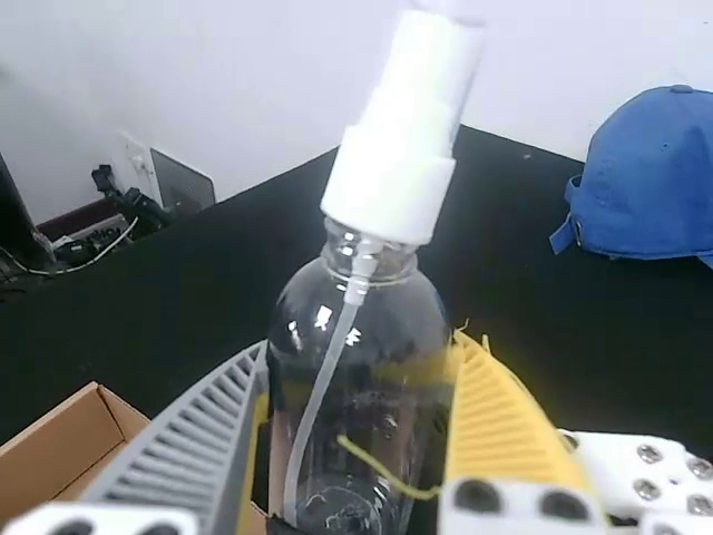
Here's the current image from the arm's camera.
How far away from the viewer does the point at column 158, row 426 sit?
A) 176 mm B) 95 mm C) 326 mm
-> B
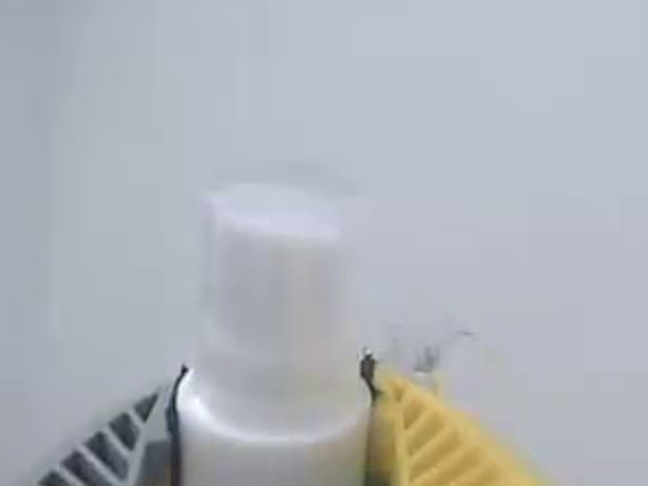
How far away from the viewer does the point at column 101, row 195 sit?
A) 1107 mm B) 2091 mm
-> A
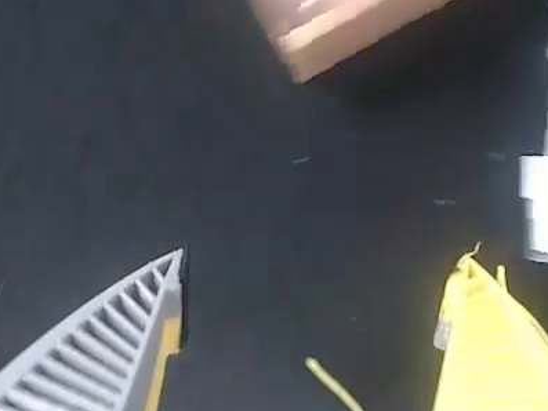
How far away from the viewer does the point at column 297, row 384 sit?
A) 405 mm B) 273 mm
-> B
